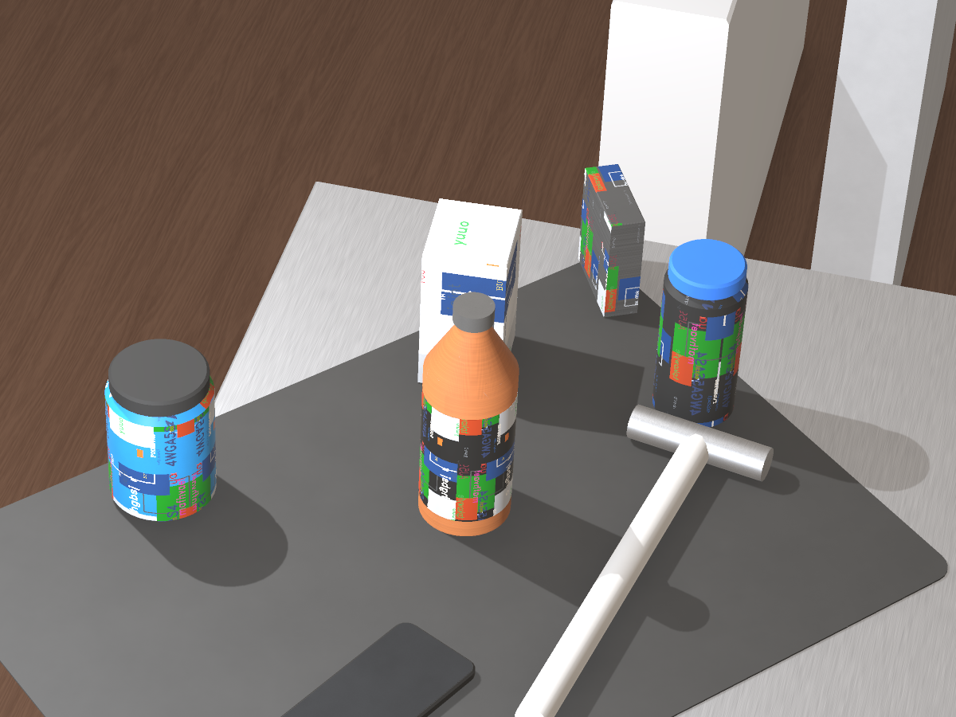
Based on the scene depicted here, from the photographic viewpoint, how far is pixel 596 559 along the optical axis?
2.386m

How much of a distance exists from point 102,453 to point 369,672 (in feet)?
4.970

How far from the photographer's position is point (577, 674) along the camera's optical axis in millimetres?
2277

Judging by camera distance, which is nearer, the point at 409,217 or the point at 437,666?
the point at 437,666

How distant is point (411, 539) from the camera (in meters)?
2.395

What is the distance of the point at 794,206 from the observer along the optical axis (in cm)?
415.0

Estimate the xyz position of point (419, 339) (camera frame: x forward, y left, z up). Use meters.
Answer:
(2.499, 0.045, 0.014)

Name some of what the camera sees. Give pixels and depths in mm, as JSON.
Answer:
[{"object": "bottle", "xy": [468, 424], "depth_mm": 2326}]

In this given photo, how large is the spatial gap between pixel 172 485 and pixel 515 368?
26.8 cm

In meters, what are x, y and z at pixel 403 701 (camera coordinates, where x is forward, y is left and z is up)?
(2.260, 0.052, -0.240)

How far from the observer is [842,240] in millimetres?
3708

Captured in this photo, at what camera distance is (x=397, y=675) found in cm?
227.8

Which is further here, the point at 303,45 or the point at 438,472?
the point at 303,45

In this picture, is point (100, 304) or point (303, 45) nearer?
point (100, 304)

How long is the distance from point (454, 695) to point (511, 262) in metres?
0.365

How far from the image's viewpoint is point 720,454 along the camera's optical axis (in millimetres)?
2450

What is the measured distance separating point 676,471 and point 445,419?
201 mm

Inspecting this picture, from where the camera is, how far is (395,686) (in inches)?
89.38
